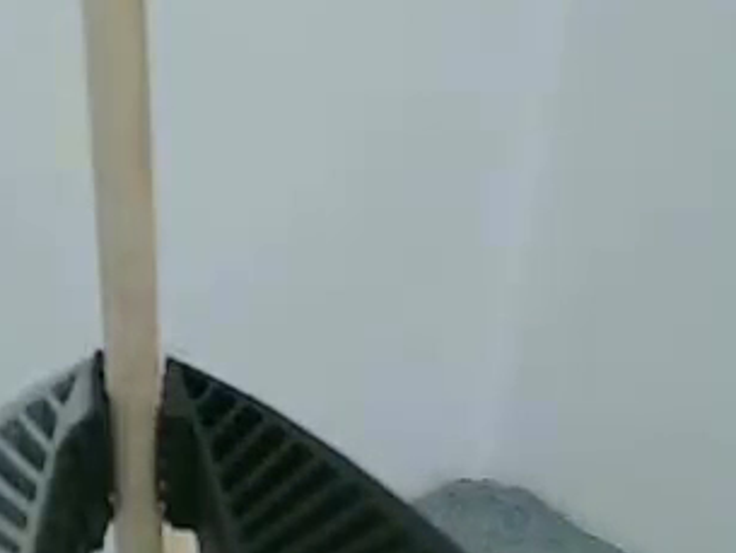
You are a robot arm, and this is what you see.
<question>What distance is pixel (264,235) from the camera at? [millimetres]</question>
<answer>About 563 millimetres</answer>
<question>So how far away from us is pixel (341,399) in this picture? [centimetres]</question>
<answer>About 64.4 centimetres</answer>
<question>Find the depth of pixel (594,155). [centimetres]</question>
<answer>About 69.7 centimetres</answer>
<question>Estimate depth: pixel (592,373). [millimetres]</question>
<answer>About 713 millimetres</answer>
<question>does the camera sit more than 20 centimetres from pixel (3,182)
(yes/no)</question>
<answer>Yes</answer>
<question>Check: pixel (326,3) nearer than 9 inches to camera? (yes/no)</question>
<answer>No</answer>
